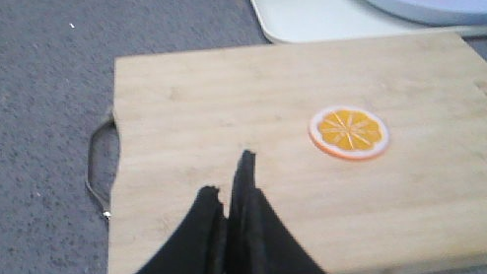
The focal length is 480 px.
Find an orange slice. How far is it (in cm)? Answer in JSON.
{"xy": [345, 131], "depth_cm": 35.5}
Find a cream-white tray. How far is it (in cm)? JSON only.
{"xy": [320, 10], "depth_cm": 54.5}
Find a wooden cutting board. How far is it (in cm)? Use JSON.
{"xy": [454, 197], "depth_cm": 31.3}
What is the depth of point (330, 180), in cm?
32.2
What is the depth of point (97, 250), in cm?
29.4
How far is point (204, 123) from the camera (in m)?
0.367
